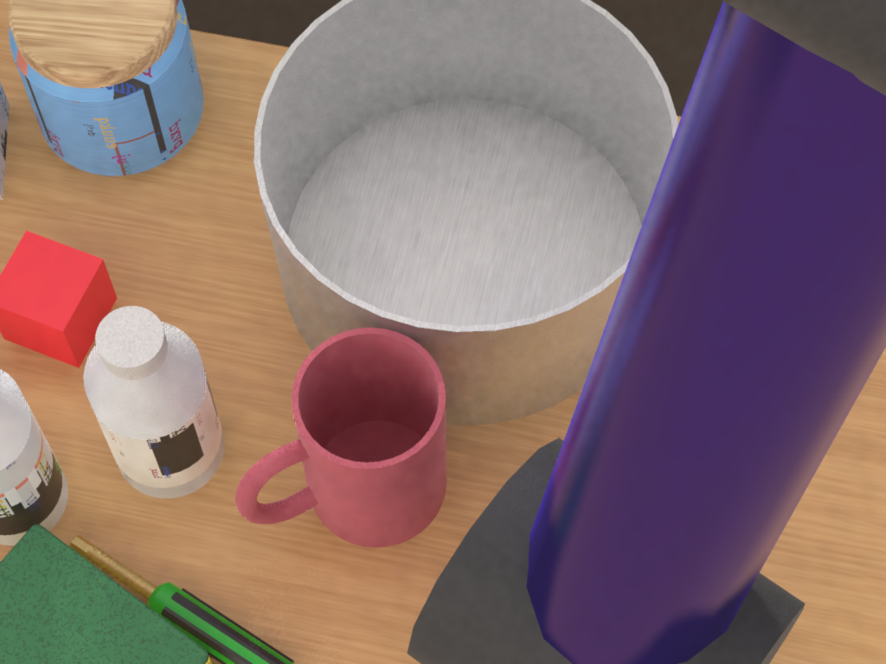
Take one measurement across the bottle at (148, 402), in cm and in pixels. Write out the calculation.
Actual size ≈ 5.3 cm
Edge pixels: (97, 418), (209, 384)
Apparent size = √((209 − 97)² + (418 − 384)²) = 117 px
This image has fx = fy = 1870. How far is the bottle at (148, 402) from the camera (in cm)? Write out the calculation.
Distance = focal length × actual size ÷ apparent size = 1870 × 5.3 ÷ 117 = 84.7 cm
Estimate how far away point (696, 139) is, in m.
0.486
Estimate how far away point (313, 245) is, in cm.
97.9
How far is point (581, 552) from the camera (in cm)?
61.6
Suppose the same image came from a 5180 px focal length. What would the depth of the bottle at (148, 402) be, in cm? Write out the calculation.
Distance = focal length × actual size ÷ apparent size = 5180 × 5.3 ÷ 117 = 234.6 cm
